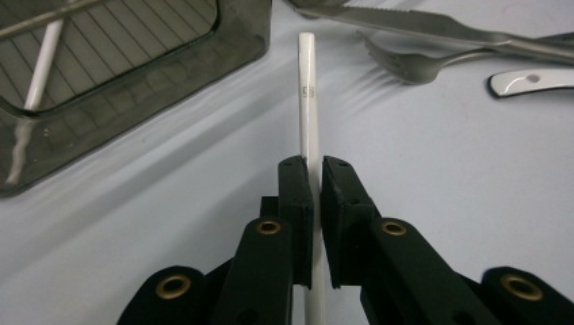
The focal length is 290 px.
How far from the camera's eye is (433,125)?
0.525ft

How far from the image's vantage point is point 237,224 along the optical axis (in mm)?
128

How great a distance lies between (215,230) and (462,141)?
135 millimetres

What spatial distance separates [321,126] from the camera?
154mm

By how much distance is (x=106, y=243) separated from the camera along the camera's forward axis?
0.395 ft

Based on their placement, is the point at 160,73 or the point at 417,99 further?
the point at 417,99

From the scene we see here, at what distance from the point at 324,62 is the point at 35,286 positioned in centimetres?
17.0

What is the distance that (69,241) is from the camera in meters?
0.119

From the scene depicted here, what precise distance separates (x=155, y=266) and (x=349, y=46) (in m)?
0.159

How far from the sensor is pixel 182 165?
13.8cm

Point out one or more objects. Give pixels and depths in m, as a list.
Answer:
- thin white plastic chopstick (307, 115): 0.102 m

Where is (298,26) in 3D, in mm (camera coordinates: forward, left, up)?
(186, -7, 86)

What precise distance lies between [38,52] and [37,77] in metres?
0.019

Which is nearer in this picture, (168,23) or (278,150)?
(278,150)

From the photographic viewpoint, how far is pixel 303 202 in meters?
0.078

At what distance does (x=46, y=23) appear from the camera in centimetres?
16.8

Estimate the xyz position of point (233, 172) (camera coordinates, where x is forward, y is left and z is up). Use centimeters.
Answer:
(13.9, 2.5, -0.5)

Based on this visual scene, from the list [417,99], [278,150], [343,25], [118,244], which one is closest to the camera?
[118,244]
